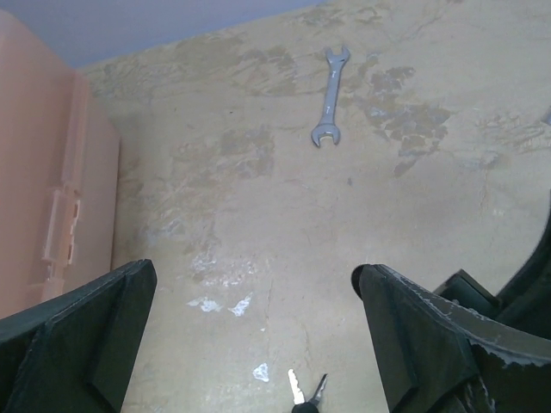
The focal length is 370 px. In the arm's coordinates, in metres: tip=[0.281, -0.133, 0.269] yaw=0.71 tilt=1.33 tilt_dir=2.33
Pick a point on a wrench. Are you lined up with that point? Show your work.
Wrench: pixel (325, 129)
Where the gripper would land if lowered straight down: (314, 351)
Gap right in the picture ≈ 0.028 m
Gap up in the picture ≈ 0.266 m
Picture right, in the arm's axes = (cos(yaw), sin(yaw)) = (cos(0.71), sin(0.71)) = (0.758, 0.652)
Picture up, in the arm's axes = (-sin(yaw), cos(yaw)) = (-0.652, 0.758)
Move = gap right * picture right + gap up * picture up = 0.028 * (0.758, 0.652) + 0.266 * (-0.652, 0.758) = (-0.152, 0.220) m
New position = tip + move = (0.281, -0.133) + (-0.152, 0.220) = (0.129, 0.087) m
Distance to move = sqrt((-0.152)^2 + 0.220^2) = 0.267 m
Lined up (within 0.02 m)? 0.267 >= 0.02, so no
